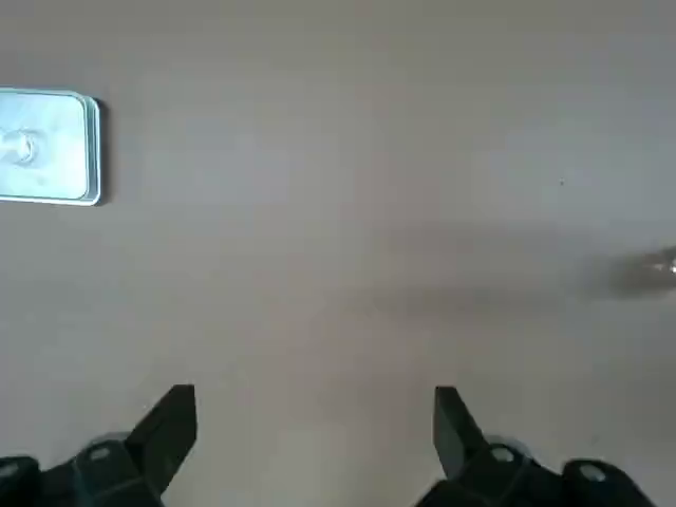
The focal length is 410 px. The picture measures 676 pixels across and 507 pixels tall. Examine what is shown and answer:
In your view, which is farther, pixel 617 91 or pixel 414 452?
pixel 414 452

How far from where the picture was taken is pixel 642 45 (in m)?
0.548

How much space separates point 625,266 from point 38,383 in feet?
2.973

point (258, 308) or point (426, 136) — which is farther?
point (258, 308)

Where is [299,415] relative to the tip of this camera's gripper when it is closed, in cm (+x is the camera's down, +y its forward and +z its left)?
(19.1, 47.7, 5.4)

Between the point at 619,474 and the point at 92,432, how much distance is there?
746mm

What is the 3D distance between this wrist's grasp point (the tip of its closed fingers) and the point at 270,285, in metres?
0.458

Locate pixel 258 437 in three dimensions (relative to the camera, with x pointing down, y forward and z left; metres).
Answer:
(0.280, 0.639, 0.128)

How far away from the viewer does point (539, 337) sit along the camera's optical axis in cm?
60.9

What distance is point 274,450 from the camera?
64.2 cm

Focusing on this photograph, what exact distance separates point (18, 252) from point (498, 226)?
27.84 inches

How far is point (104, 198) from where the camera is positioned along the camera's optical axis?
1.936 ft

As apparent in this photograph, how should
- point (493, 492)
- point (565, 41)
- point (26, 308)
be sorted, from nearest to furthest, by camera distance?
point (493, 492) → point (565, 41) → point (26, 308)

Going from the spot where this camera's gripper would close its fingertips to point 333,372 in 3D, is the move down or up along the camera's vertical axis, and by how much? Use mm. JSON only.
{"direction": "down", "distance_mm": 121}

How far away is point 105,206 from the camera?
592 millimetres

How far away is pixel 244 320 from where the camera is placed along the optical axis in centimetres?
61.3

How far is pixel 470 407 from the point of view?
2.052ft

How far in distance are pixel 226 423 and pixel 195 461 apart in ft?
0.279

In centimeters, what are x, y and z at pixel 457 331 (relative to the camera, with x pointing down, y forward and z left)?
(10.7, 61.0, -17.6)

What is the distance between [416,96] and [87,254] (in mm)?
529

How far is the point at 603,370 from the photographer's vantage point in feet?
2.013

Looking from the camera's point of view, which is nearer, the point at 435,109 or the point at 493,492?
the point at 493,492

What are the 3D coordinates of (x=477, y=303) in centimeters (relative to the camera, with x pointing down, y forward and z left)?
(6.5, 60.3, -20.3)

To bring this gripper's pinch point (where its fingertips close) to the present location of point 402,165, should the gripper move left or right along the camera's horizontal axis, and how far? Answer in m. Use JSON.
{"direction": "right", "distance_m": 0.097}

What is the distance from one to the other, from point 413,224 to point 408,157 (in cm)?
9.4

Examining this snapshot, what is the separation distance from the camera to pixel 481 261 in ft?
1.949

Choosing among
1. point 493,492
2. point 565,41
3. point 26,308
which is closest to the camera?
point 493,492
